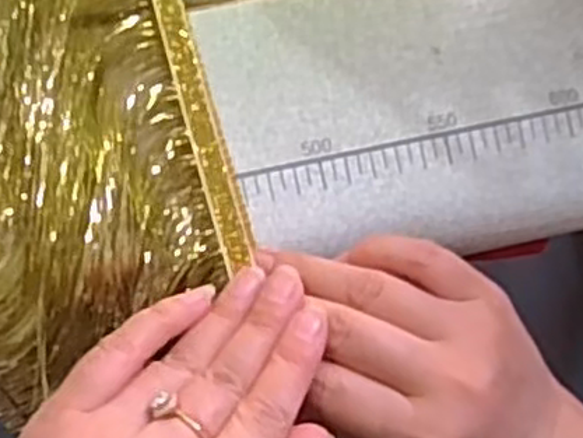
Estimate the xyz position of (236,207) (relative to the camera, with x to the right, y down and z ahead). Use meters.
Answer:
(-0.020, -0.004, 0.340)

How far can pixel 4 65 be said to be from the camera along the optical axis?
1.098 ft

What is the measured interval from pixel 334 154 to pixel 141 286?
0.089 metres

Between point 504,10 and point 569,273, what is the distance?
79.4 cm

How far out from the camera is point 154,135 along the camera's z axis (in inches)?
13.40

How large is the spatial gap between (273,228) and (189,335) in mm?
61

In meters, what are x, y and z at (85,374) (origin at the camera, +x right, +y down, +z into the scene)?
(-0.065, 0.049, 0.289)

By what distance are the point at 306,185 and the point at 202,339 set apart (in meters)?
0.078

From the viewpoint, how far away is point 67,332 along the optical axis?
33.4 cm

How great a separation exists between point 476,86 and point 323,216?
80mm

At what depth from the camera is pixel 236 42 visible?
0.353 m

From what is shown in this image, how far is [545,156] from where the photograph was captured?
366mm

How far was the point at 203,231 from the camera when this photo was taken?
0.344 metres

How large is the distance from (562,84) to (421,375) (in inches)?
5.46

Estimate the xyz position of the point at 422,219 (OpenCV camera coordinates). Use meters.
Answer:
(0.051, 0.000, 0.359)

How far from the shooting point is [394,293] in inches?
12.50

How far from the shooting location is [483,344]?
315 millimetres

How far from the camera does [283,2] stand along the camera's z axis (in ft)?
1.167
